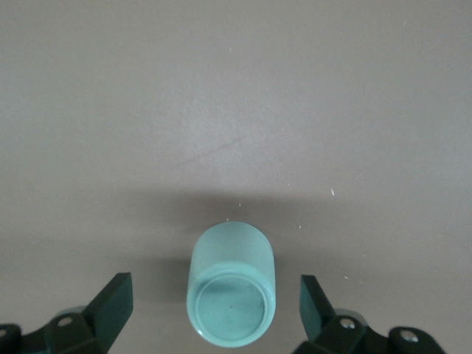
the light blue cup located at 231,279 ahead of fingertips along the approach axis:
1.3cm
